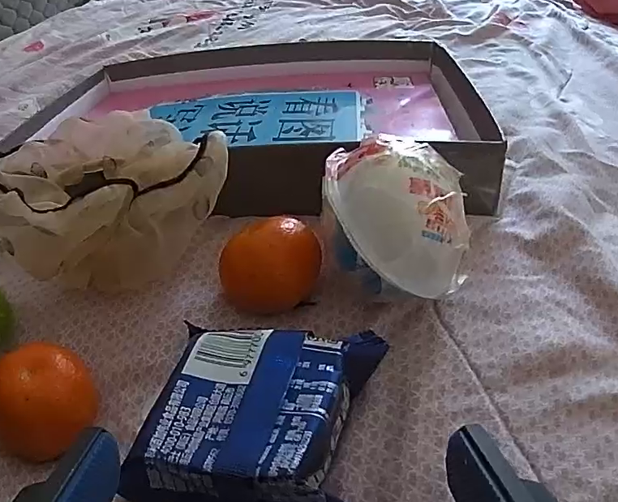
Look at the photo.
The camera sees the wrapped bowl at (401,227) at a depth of 15 cm.
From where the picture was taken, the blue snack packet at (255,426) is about 12 cm away.
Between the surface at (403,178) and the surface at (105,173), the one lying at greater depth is the surface at (105,173).
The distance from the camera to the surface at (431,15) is 63 cm.
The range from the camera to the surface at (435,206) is 15 cm.
